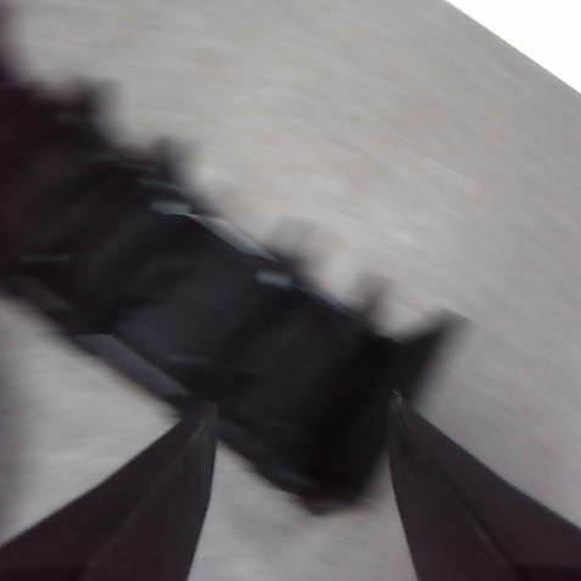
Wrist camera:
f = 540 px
the rack seen at [208, 316] distance from lens - 33.6 cm
gripper lateral delta to the rack seen at [208, 316] - left by 5.8 cm
